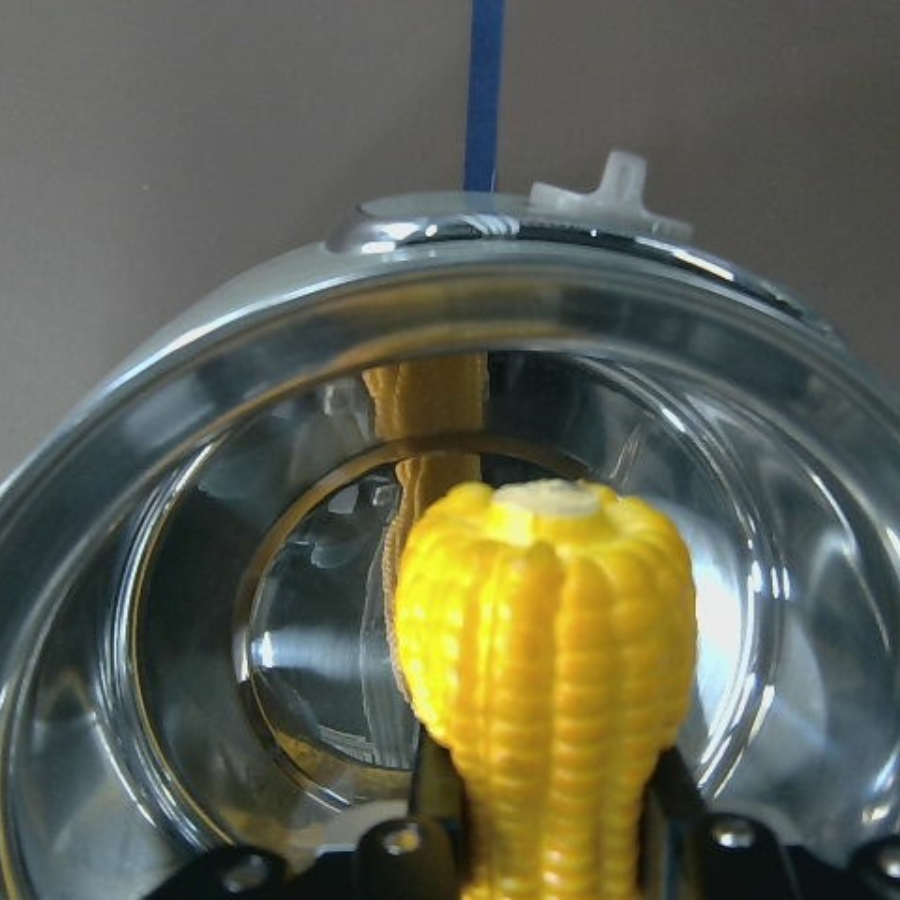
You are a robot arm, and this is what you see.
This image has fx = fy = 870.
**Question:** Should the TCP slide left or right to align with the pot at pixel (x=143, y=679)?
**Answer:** left

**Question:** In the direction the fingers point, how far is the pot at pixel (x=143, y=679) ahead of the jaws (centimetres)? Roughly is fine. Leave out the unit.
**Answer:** 8

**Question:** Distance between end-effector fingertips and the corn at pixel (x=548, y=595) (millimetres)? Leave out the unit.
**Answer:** 53

